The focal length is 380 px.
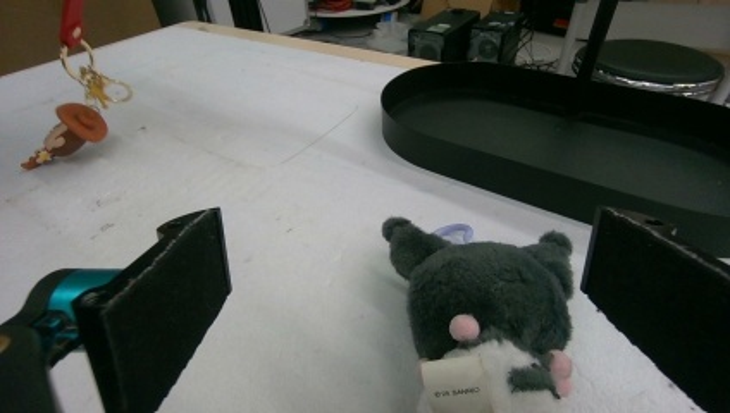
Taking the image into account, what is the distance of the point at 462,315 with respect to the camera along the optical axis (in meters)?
0.128

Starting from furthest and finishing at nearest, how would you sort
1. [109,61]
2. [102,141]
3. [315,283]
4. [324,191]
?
1. [109,61]
2. [102,141]
3. [324,191]
4. [315,283]

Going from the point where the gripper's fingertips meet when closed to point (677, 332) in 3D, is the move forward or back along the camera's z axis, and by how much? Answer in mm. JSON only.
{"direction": "back", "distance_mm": 47}

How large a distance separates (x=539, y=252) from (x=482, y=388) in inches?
3.73

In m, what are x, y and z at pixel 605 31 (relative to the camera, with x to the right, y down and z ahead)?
(0.184, -0.134, 0.284)

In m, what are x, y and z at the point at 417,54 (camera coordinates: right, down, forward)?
(0.215, -0.617, 1.517)

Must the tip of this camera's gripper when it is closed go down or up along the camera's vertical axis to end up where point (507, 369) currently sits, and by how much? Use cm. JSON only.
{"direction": "down", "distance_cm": 4.3}

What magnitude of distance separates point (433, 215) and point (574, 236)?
0.086 metres

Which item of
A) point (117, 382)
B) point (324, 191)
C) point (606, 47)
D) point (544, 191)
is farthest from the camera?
point (606, 47)

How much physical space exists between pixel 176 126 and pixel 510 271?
336mm

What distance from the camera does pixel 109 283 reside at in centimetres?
6.1

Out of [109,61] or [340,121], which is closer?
[340,121]

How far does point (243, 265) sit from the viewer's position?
8.68 inches

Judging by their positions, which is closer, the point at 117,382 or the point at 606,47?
the point at 117,382

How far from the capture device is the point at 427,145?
0.891 feet

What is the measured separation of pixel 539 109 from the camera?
0.347 m

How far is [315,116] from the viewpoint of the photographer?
361mm

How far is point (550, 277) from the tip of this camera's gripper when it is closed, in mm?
77

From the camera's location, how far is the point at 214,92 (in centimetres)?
41.9

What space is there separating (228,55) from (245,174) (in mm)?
303

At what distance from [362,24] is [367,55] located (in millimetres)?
2136

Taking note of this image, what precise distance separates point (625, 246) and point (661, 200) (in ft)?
0.741

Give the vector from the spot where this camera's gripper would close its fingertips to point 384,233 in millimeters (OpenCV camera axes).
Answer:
(2, 8, 83)

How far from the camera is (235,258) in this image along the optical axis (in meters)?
0.225

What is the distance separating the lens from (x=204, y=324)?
3.15 inches

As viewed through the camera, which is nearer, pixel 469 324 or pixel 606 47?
pixel 469 324

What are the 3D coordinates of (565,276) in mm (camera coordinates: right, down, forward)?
(90, 32, 167)
